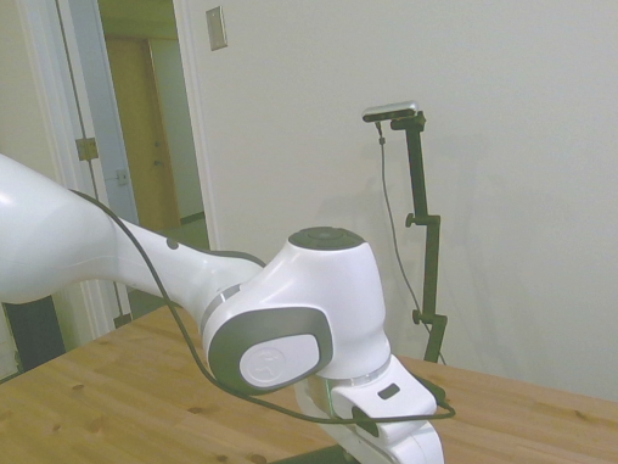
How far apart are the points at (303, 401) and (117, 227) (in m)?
0.306
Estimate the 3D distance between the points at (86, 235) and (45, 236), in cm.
4.6
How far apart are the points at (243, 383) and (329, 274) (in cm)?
11.7
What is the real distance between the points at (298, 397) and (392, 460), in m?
0.156
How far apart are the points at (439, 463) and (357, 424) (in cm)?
7.7
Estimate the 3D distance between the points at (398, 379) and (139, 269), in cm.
27.1
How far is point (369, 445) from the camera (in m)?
0.466
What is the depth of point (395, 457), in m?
0.415
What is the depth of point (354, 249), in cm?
40.7
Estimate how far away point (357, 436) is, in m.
0.482
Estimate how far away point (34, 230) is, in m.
0.340
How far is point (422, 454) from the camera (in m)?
0.413
